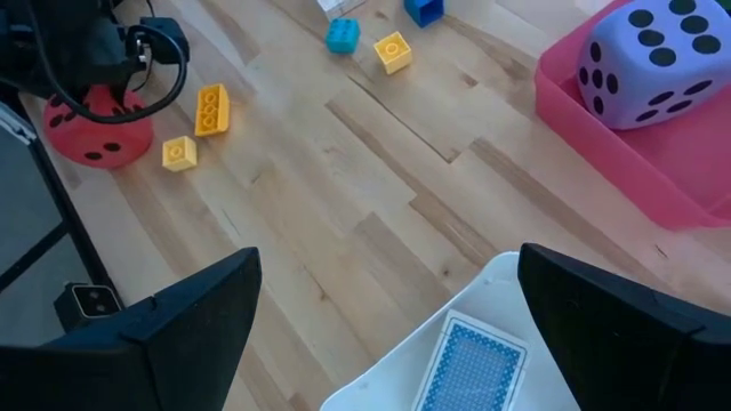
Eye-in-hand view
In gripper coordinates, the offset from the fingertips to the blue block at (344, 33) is 3.4 cm to the left, 8.8 cm up and 37.3 cm forward.
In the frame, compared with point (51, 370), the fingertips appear higher.
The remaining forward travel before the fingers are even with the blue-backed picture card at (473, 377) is 11.5 cm.
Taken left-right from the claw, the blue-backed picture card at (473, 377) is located 7.1 cm to the right.
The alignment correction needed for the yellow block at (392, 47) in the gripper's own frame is 2.0 cm to the right and 7.2 cm up.
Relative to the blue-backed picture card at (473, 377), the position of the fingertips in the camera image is higher.
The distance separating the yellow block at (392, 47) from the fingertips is 35.0 cm.
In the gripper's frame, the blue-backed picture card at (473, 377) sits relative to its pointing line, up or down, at 16.2 cm down.
